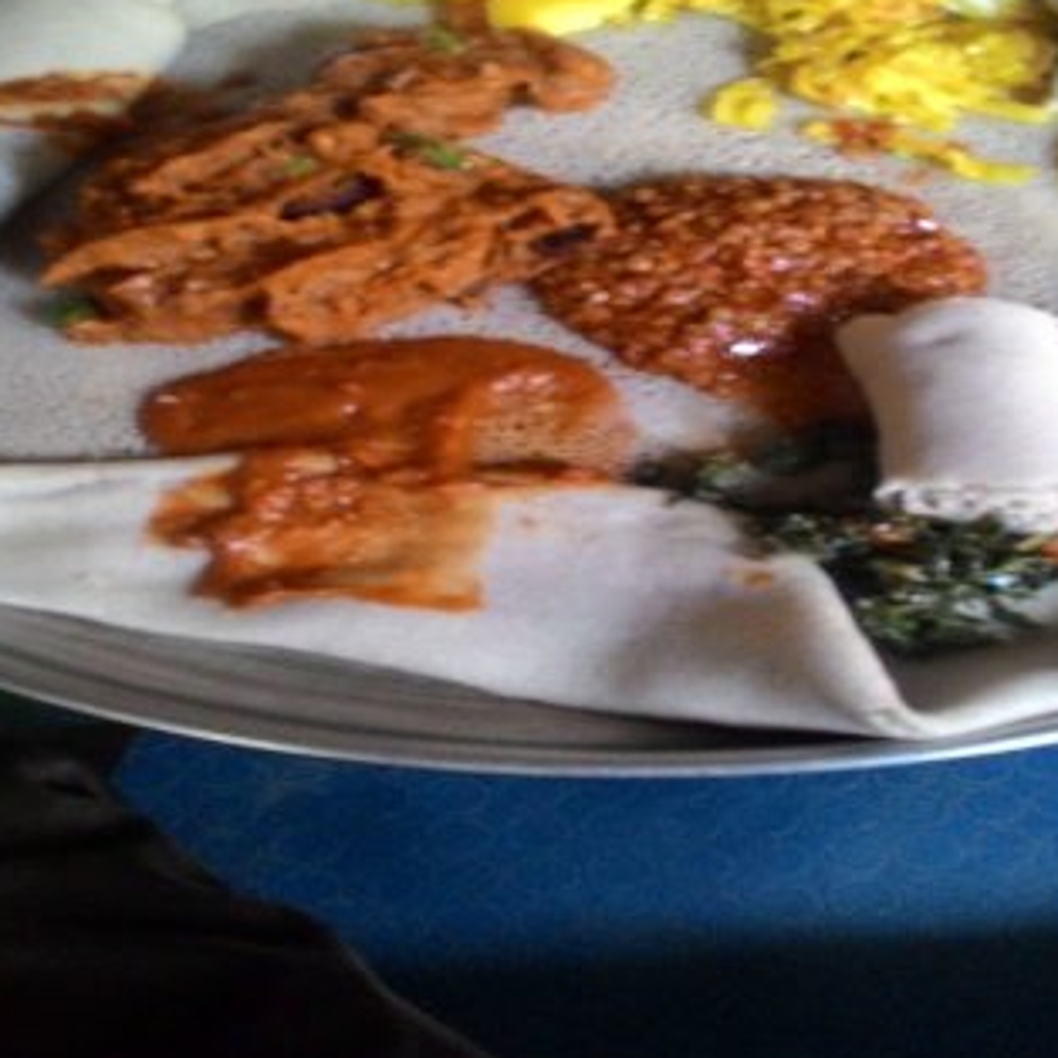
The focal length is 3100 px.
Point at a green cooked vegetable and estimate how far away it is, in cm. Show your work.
Location: (877, 542)
Endpoints: (650, 468), (1032, 623)
Apparent span = √((1032 - 650)² + (623 - 468)²) = 412 px
Real span ≈ 9.1 cm
Depth = focal length · real span / apparent span = 3100 · 9.1 / 412 = 68.5 cm
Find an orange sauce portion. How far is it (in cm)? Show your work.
Location: (376, 464)
Endpoints: (160, 505), (623, 417)
Apparent span = √((623 - 160)² + (505 - 417)²) = 471 px
Real span ≈ 10.9 cm
Depth = focal length · real span / apparent span = 3100 · 10.9 / 471 = 71.7 cm
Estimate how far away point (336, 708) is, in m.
0.651
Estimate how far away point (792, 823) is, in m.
0.702
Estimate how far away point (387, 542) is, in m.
0.688
